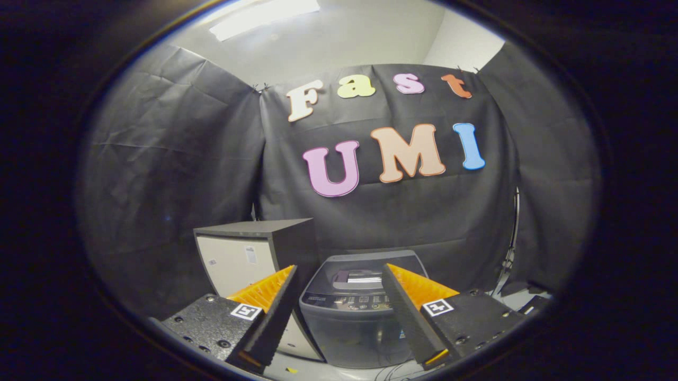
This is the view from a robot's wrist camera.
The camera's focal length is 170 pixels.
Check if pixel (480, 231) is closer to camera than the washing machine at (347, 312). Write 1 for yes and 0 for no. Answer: 0
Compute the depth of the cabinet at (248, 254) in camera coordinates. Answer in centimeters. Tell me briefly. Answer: Seen from the camera, the cabinet at (248, 254) lies at a depth of 34.5 cm.
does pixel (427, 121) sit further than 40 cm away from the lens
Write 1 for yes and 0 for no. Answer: 1
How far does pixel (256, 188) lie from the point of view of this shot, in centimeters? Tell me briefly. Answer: Pixel (256, 188) lies at roughly 90.5 cm from the camera.
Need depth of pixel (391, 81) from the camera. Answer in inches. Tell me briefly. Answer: The distance between the lens and pixel (391, 81) is 32.2 in.
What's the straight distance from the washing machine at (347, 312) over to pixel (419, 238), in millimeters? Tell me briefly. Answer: Measured in 3D, the distance from the washing machine at (347, 312) to pixel (419, 238) is 572 mm.
